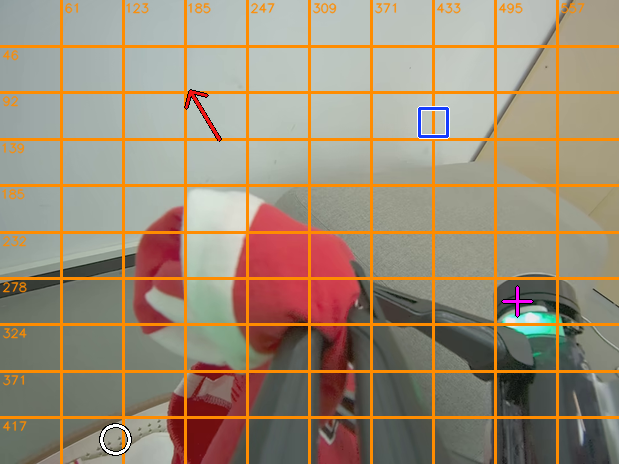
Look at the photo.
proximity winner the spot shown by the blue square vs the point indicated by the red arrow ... the point indicated by the red arrow
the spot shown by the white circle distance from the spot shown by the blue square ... 1.283 m
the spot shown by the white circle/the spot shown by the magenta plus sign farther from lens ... the spot shown by the white circle
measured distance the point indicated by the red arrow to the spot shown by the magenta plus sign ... 0.642 m
